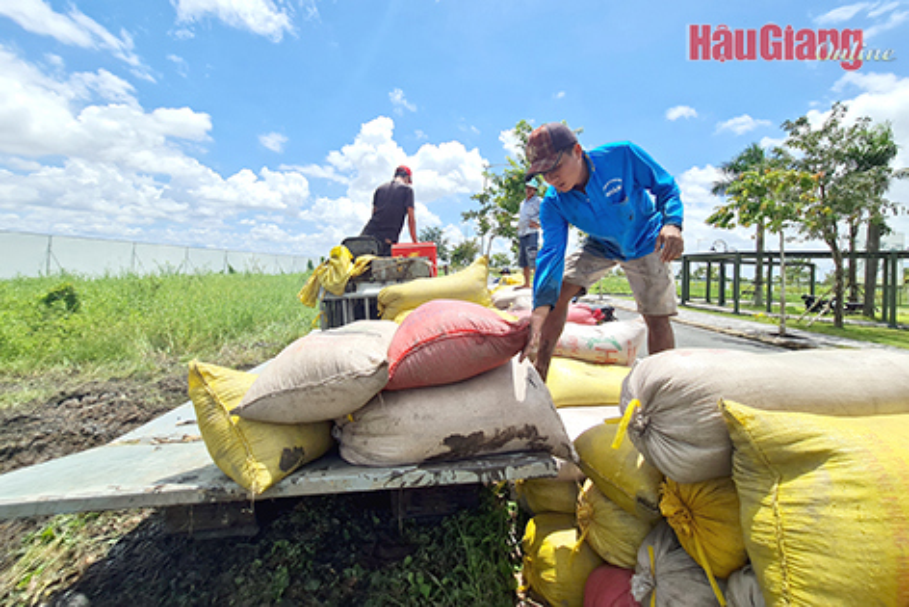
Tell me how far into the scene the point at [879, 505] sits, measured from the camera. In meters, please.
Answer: about 1.03m
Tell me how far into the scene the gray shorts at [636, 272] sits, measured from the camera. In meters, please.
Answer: about 2.36m
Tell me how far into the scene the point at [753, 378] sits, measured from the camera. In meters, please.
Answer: about 1.32m
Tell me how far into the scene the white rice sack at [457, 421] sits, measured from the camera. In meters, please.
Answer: about 1.61m
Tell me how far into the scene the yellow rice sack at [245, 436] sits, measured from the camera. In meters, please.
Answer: about 1.51m
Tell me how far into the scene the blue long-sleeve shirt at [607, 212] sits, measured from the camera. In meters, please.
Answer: about 2.14m
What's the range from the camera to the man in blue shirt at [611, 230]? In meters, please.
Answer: about 2.19m
